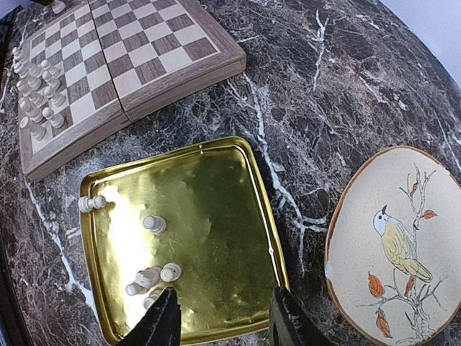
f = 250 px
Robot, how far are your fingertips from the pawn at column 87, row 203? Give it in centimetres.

17.8 cm

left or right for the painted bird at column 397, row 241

right

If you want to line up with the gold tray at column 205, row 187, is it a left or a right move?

left

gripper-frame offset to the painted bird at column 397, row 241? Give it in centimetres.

right: 16.9 cm / down: 5.5 cm / forward: 8.5 cm

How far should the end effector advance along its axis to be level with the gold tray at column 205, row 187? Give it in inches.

5.4 in

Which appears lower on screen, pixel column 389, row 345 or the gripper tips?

pixel column 389, row 345

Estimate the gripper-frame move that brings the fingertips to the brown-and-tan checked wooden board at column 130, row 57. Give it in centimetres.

left: 11.0 cm / up: 10.1 cm / forward: 22.5 cm

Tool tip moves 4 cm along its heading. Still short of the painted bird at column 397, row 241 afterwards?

yes

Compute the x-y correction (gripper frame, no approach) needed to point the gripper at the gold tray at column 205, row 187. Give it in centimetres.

left: 1.8 cm / down: 2.1 cm

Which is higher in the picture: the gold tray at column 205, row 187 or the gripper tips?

the gold tray at column 205, row 187

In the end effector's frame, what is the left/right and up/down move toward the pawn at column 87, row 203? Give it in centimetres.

left: 13.2 cm / down: 3.0 cm

